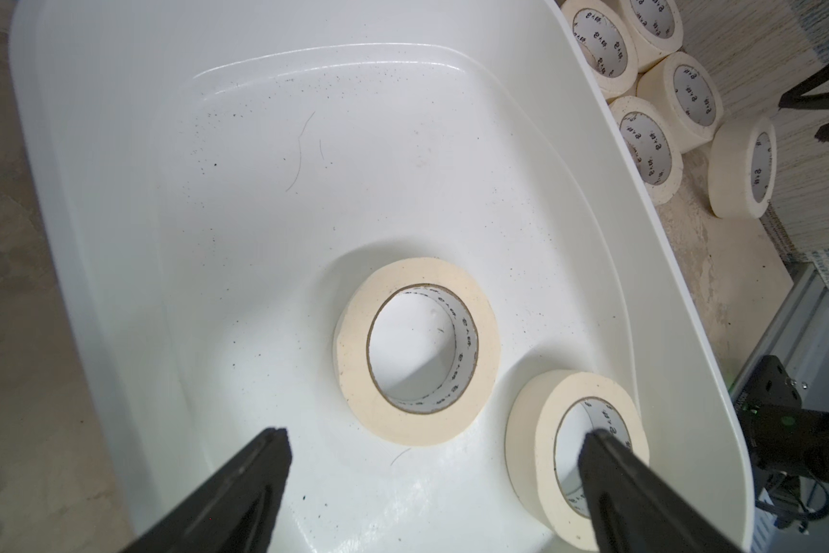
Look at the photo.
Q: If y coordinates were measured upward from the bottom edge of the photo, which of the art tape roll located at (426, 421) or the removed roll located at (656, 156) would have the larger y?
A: the removed roll
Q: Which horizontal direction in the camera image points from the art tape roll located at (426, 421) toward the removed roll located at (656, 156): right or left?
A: right
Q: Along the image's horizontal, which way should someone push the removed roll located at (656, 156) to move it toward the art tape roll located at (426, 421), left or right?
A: left
